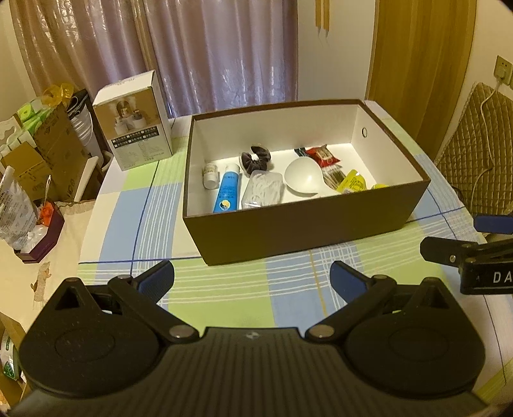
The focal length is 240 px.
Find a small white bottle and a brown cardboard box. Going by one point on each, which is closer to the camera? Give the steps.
Small white bottle: pixel (210, 175), depth ≈ 43.5 cm
Brown cardboard box: pixel (305, 225), depth ≈ 29.4 cm
Compare the depths: 29.4 < 43.5
Answer: brown cardboard box
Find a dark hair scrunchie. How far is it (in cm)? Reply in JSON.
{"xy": [259, 162], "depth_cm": 44.5}
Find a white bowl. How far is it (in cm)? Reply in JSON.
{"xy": [303, 176], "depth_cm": 42.4}
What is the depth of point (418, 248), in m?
0.33
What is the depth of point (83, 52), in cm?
96.8
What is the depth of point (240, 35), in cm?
114.6
